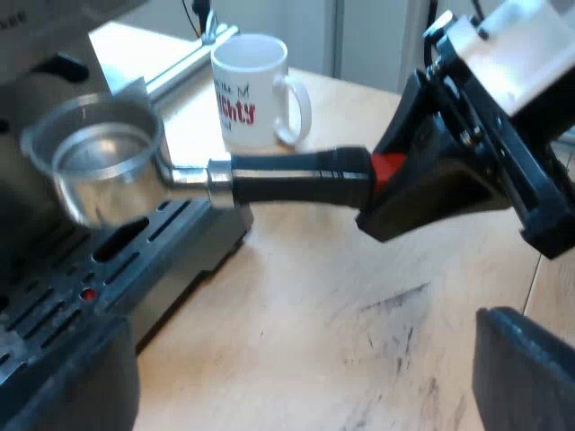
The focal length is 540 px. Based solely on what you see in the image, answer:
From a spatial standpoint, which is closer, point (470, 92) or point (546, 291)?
point (470, 92)

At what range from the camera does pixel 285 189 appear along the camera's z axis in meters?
0.27

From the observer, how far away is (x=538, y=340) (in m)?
0.10

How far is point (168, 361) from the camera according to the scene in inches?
16.23

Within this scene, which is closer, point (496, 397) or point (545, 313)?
point (496, 397)

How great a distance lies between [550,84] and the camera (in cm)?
21.3

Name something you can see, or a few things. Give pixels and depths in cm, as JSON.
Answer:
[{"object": "drip tray", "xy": [100, 270], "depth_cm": 40.4}, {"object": "table", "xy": [341, 314], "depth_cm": 44.1}]

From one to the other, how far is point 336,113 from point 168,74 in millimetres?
216

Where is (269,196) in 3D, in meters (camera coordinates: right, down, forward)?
(-0.012, -0.017, 0.273)

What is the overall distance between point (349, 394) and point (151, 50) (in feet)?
1.97

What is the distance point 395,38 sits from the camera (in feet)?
4.24

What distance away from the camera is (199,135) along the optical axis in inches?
24.91

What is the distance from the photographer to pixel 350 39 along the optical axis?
1.34 meters

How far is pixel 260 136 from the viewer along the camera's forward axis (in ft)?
1.97

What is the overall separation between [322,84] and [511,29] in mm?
510

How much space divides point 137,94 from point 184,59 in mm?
161

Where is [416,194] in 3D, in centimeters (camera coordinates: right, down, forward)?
(5.7, -1.6, 25.6)

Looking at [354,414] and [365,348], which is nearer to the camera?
[354,414]
